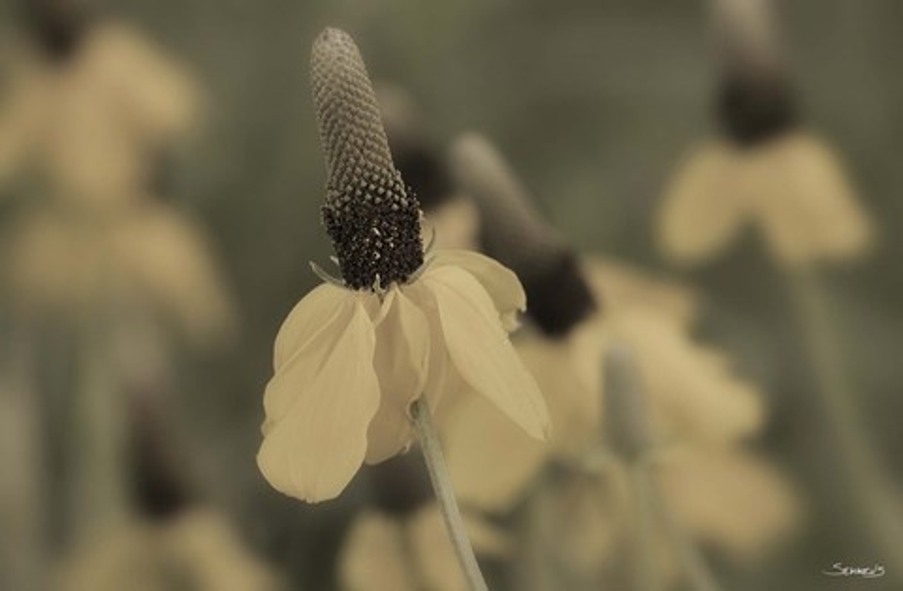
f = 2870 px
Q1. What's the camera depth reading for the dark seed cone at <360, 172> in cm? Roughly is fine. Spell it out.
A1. thirty-nine centimetres

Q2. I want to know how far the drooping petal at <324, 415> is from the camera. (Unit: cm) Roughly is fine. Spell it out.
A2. thirty-six centimetres

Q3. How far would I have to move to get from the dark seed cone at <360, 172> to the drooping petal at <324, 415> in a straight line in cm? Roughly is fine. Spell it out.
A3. four centimetres

